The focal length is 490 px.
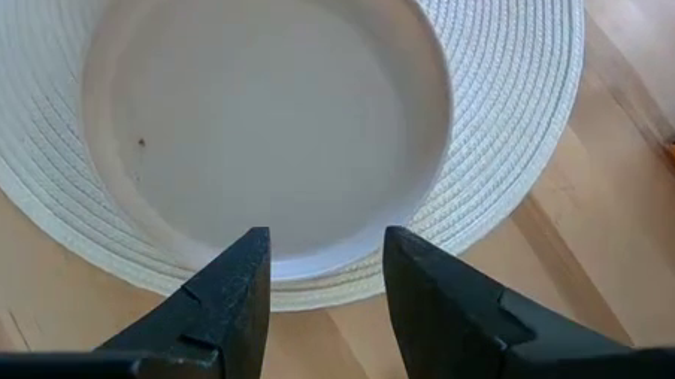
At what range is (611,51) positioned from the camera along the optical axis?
30.6 cm

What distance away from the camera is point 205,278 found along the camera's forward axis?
0.078 m

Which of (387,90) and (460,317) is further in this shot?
(387,90)

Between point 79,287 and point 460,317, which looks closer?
point 460,317

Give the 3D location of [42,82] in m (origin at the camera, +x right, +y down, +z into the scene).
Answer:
(-0.153, -0.055, 0.235)

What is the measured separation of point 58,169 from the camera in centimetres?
23.1

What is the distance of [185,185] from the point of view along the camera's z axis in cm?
24.2

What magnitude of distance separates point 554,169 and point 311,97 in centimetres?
14.3

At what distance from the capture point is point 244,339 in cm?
7.4

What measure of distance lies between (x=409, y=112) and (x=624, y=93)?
136mm

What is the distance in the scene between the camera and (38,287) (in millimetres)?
223

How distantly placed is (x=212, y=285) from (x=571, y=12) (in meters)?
0.302

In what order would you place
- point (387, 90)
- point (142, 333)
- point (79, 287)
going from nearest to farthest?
point (142, 333), point (79, 287), point (387, 90)

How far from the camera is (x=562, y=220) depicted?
28.2 cm

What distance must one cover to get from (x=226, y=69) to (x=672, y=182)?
26.4 centimetres

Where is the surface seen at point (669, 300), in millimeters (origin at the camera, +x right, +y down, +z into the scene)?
(182, 61, 287)

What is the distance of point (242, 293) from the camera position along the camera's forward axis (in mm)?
73

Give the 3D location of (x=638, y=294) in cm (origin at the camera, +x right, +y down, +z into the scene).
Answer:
(16.4, 5.7, 28.4)

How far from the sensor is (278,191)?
251 millimetres

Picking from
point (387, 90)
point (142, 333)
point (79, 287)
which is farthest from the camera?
point (387, 90)

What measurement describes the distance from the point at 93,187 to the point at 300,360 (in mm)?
135

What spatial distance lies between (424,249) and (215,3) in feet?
0.713
